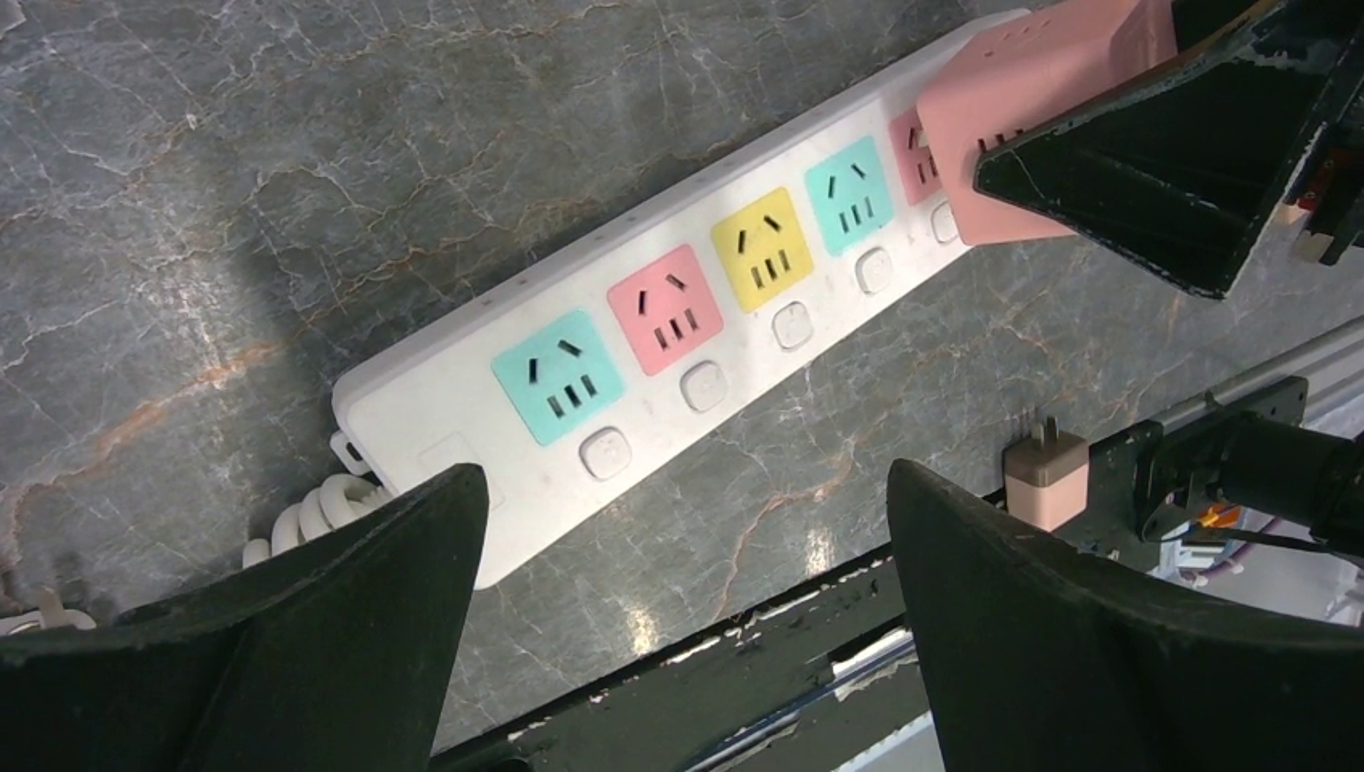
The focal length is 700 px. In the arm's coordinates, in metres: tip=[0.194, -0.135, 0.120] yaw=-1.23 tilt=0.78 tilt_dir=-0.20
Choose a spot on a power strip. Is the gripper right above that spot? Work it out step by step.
Power strip: pixel (579, 370)
Going straight down, the gripper lands at: (565, 392)
Offset right in the image ≈ 0.005 m
Offset up in the image ≈ 0.007 m
Image right, in the arm's axes = (cos(yaw), sin(yaw)) = (cos(-1.23), sin(-1.23)) = (0.334, -0.942)
Image up, in the arm's axes = (-sin(yaw), cos(yaw)) = (0.942, 0.334)
Move = offset right × image right + offset up × image up = 0.005 × (0.334, -0.942) + 0.007 × (0.942, 0.334) = (0.008, -0.002) m
New position = tip + move = (0.194, -0.135) + (0.008, -0.002) = (0.202, -0.137) m
Length of the move = √(0.008² + (-0.002)²) = 0.008 m
Lined up (within 0.02 m)? 0.008 < 0.02, so yes
